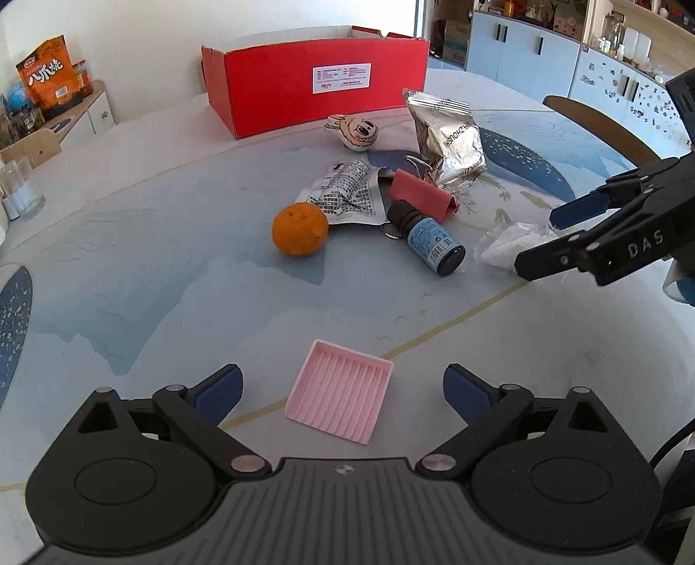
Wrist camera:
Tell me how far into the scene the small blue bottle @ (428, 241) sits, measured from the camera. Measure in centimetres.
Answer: 19.7cm
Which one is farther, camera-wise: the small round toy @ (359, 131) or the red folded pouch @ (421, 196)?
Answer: The small round toy
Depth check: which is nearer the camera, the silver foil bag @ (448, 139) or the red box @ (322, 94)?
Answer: The silver foil bag
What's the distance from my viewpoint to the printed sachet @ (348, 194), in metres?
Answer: 0.237m
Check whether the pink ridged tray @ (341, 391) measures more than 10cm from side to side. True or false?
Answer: False
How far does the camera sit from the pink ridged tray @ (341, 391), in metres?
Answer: 0.154m
